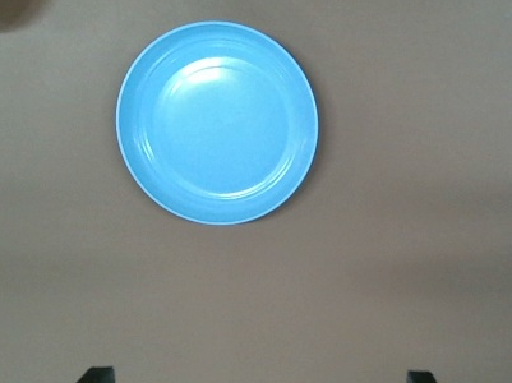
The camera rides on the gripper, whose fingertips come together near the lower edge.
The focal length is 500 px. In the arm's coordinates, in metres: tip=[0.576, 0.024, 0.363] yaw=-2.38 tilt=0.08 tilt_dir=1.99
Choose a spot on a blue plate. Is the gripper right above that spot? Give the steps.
Blue plate: pixel (216, 114)
Spot straight below the gripper: (293, 195)
Gap right in the image ≈ -0.078 m
Gap up in the image ≈ 0.081 m
Image right, in the arm's axes = (cos(yaw), sin(yaw)) = (cos(-2.38), sin(-2.38)) = (-0.724, -0.690)
Image up, in the arm's axes = (-sin(yaw), cos(yaw)) = (0.690, -0.724)
Move = gap right · image right + gap up · image up = -0.078 · (-0.724, -0.690) + 0.081 · (0.690, -0.724) = (0.112, -0.005) m
New position = tip + move = (0.576, 0.024) + (0.112, -0.005) = (0.688, 0.019) m
Length of the move = √(0.112² + (-0.005)²) = 0.112 m
Lined up (within 0.02 m)? 0.112 ≥ 0.02, so no
